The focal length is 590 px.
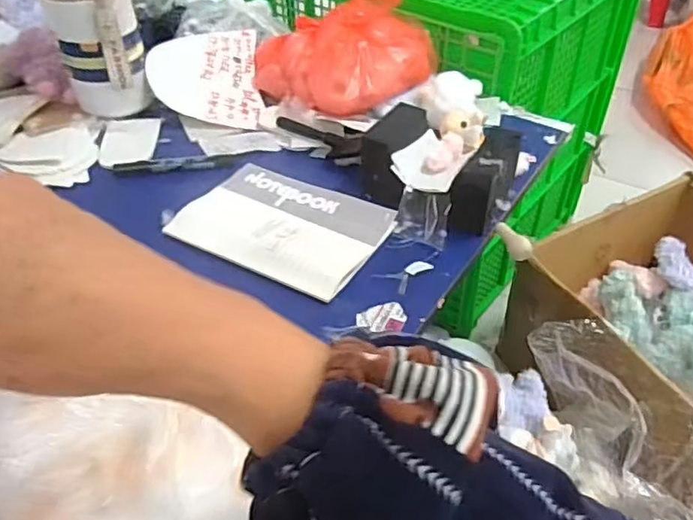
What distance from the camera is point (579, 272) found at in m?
1.115

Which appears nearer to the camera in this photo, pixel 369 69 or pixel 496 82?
pixel 369 69

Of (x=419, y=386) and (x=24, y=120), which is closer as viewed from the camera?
(x=419, y=386)

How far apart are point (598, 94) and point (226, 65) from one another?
2.556ft

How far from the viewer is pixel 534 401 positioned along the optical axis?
76.2 centimetres

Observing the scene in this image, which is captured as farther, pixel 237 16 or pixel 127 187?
pixel 237 16

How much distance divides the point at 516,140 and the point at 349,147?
20.6cm

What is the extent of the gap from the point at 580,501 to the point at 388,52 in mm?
666

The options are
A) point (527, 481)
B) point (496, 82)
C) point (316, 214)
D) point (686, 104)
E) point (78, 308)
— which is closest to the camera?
point (78, 308)

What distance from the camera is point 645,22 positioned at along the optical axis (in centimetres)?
244.6

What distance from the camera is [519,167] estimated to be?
0.694 meters

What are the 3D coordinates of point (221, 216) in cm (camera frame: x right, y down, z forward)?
(-12.7, -4.4, 63.2)

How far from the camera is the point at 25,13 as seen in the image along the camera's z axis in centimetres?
89.5

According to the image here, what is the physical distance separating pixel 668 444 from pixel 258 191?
23.39 inches

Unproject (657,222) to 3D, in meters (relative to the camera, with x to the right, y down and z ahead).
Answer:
(0.643, -0.077, 1.173)

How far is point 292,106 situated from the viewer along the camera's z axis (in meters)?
0.775

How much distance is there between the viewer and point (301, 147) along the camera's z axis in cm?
75.1

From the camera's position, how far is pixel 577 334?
2.584 ft

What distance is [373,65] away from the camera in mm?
743

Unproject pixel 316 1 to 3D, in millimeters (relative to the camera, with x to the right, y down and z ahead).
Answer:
(-44, -416, 983)

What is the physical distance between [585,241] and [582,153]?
307 millimetres

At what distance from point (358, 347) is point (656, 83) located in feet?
6.475

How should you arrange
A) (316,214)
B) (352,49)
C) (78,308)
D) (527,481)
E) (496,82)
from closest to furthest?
(78,308)
(527,481)
(316,214)
(352,49)
(496,82)
